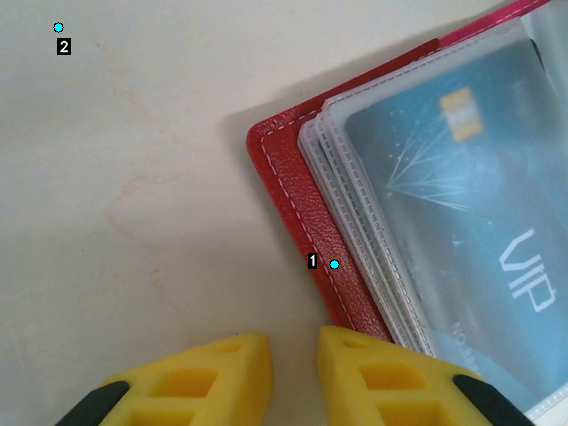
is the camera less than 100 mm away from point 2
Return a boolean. true
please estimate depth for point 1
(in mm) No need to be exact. 84
